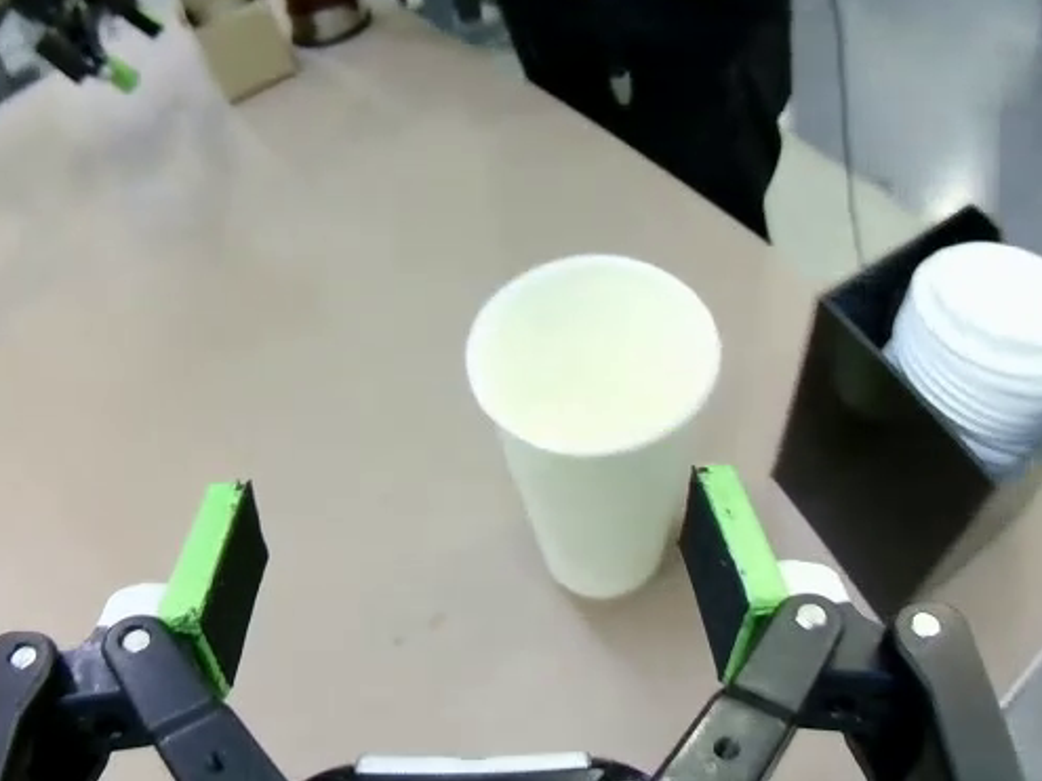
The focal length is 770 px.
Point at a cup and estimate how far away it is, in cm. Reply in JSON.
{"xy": [596, 409], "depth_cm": 30.3}
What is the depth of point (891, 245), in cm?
161.9
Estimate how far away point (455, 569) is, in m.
0.39
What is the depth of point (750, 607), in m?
0.09
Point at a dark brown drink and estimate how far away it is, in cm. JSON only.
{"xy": [318, 5], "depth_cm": 82.1}
